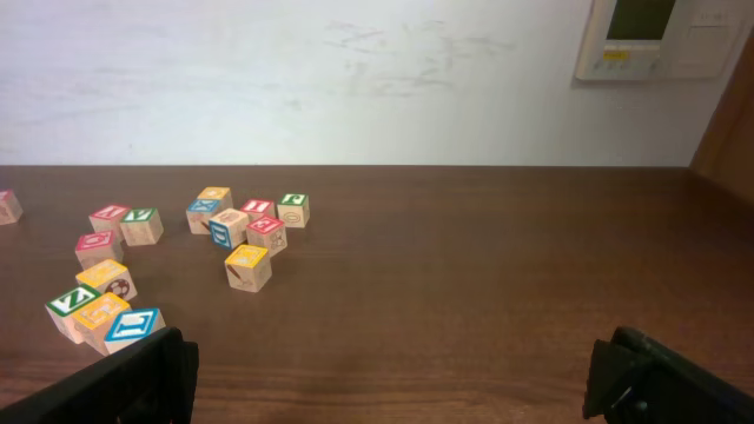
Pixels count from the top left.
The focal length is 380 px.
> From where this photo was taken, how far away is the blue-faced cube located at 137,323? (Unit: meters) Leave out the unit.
0.287
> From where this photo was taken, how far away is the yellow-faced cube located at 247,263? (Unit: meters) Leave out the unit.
0.351
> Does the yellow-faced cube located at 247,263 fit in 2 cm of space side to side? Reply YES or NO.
NO
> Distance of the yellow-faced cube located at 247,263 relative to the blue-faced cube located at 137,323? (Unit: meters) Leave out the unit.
0.098
